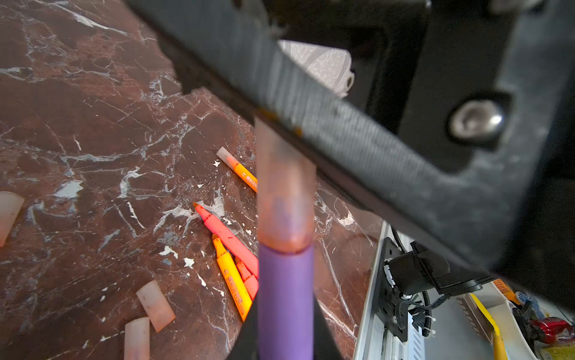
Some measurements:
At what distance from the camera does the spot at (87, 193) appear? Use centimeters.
Around 19.3 centimeters

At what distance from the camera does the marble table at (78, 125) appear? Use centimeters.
Around 22.3 centimeters

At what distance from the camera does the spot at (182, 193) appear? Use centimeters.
Around 25.0 centimeters

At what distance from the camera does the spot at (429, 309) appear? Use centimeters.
Around 37.7 centimeters

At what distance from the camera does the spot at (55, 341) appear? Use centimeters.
Around 13.7 centimeters

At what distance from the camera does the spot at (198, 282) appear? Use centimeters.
Around 20.6 centimeters

